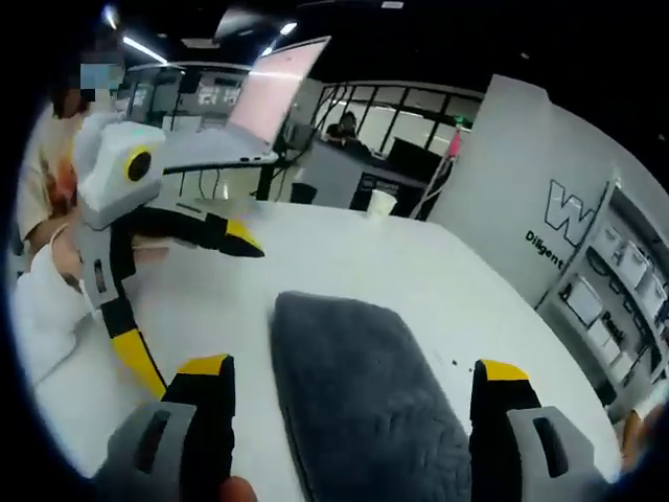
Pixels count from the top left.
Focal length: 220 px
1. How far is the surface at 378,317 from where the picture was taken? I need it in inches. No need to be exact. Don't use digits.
Eleven inches.
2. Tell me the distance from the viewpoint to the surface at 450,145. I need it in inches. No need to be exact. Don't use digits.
Eighty-three inches.
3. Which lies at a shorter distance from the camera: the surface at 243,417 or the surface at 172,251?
The surface at 243,417.
